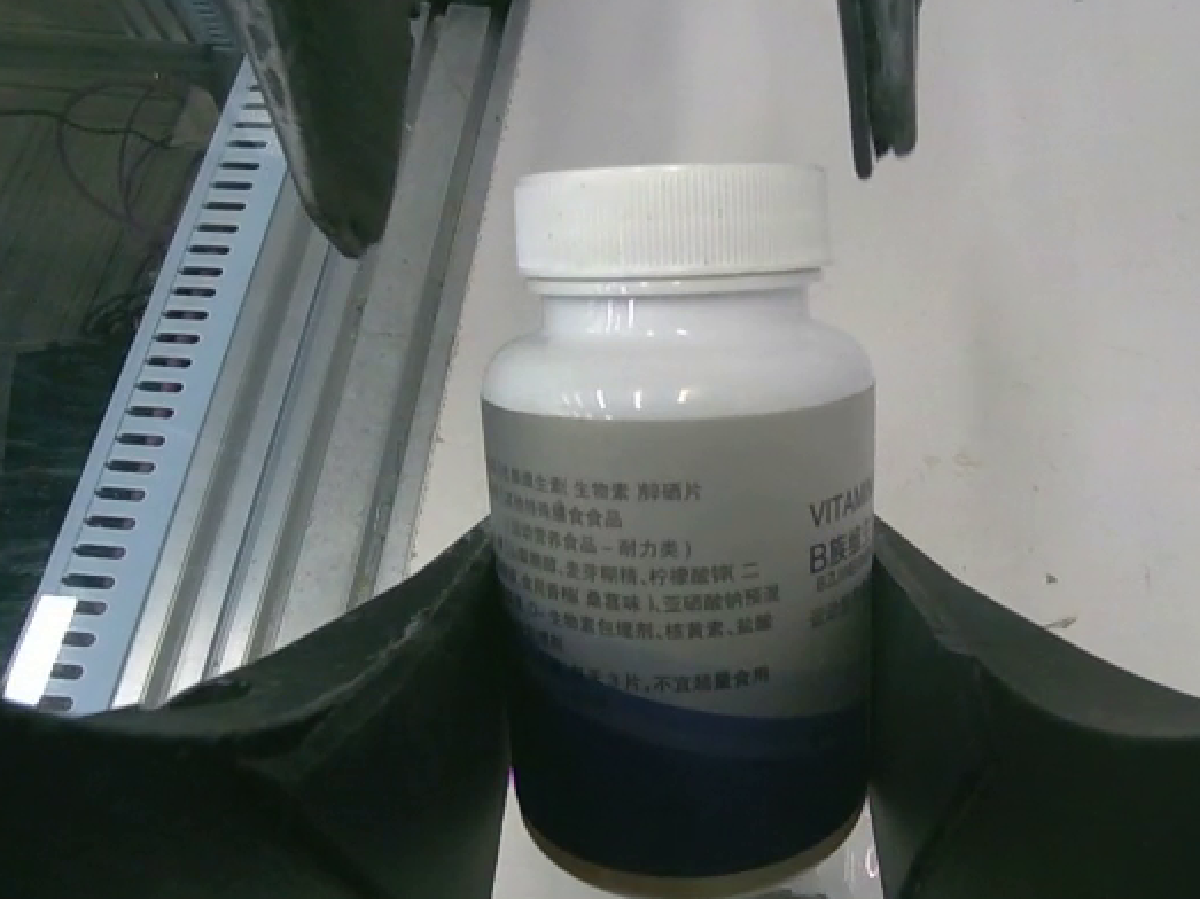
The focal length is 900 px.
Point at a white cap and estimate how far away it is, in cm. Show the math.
Location: (682, 219)
Endpoints: (518, 228), (825, 215)
Size in pixels = √((825 − 518)² + (228 − 215)²) = 307 px
Physical size ≈ 3.5 cm
Depth = focal length × physical size ÷ size in pixels = 900 × 3.5 ÷ 307 = 10.3 cm
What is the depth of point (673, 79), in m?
0.41
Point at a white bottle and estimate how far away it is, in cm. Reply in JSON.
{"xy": [682, 420], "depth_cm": 9.3}
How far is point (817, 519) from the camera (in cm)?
10.2
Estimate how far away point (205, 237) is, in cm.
37.1
